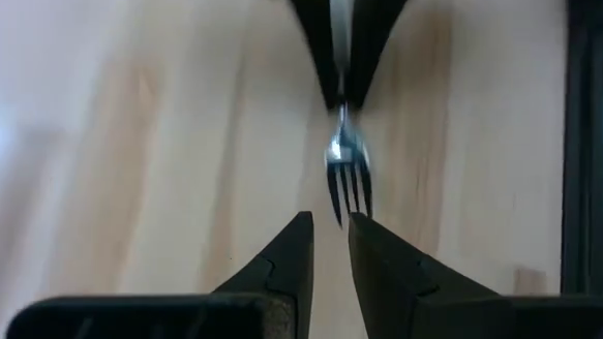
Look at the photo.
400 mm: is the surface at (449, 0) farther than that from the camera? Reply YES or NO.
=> NO.
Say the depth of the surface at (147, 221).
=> 187 mm.
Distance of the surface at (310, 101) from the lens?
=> 194 mm.
